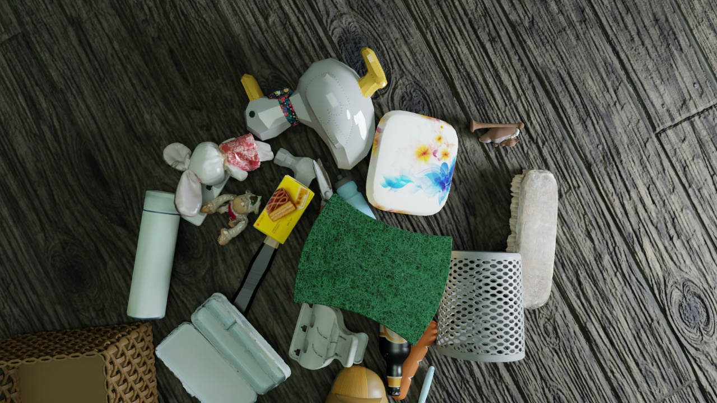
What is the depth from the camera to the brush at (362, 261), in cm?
89.9
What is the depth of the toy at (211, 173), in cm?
93.0
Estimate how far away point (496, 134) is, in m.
0.98
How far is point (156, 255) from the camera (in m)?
0.90
